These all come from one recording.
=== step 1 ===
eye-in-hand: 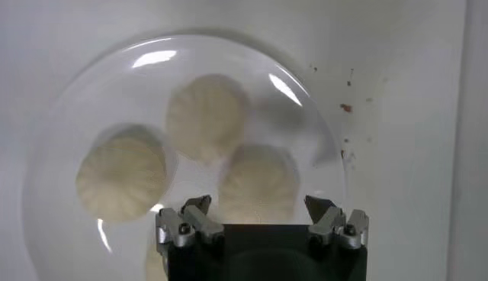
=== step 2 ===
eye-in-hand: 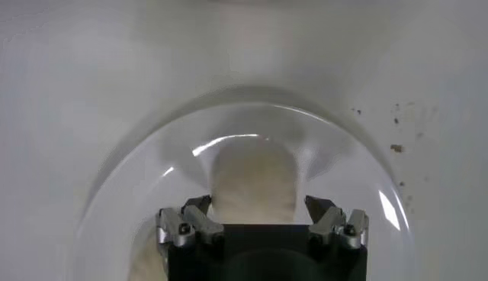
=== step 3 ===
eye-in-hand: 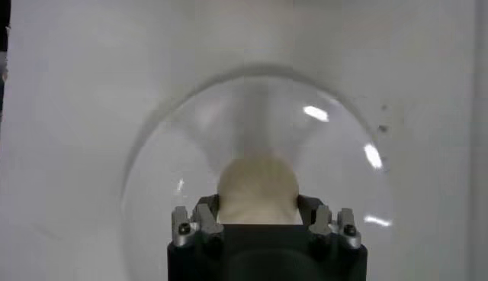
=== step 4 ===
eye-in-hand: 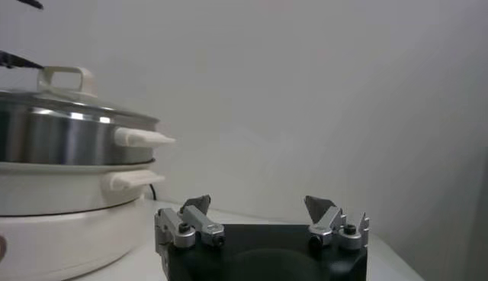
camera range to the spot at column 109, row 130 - 32.8cm
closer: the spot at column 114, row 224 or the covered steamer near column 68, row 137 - the covered steamer near column 68, row 137
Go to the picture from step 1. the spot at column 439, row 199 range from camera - 30.2cm
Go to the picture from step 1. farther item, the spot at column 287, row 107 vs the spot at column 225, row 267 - the spot at column 287, row 107
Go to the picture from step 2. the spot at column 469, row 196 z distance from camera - 27.9cm
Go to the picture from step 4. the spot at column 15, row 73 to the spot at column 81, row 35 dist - 28.0cm
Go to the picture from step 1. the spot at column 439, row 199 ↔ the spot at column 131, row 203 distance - 35.7cm
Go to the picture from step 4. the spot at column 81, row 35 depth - 75.8cm
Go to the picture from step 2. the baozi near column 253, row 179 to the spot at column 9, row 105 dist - 24.0cm
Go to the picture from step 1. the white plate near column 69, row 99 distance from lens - 23.8cm
